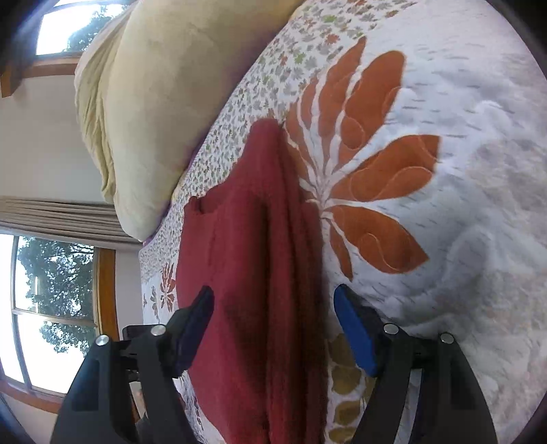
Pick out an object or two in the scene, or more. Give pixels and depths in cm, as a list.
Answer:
- cream pillow (154, 102): 30.1 cm
- quilt (444, 171): 5.8 cm

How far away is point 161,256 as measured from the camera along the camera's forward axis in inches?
25.62

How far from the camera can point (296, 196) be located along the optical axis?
144mm

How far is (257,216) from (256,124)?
10.8cm

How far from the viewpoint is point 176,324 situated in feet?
0.255

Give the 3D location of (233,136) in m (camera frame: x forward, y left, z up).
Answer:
(0.276, 0.058, 0.138)

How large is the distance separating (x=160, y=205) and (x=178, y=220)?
0.227 meters

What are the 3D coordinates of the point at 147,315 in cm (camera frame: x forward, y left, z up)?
(76.2, 56.3, -37.3)

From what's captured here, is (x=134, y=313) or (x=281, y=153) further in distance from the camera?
(x=134, y=313)

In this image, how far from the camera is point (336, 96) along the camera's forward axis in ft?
0.347

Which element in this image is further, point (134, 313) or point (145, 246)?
point (134, 313)

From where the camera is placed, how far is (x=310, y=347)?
0.109 meters

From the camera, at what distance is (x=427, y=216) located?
0.067m

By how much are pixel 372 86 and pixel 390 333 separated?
119 mm

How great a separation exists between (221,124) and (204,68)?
11.4cm

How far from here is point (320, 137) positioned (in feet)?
0.408

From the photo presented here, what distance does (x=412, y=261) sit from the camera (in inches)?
2.89

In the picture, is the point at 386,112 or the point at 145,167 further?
the point at 145,167
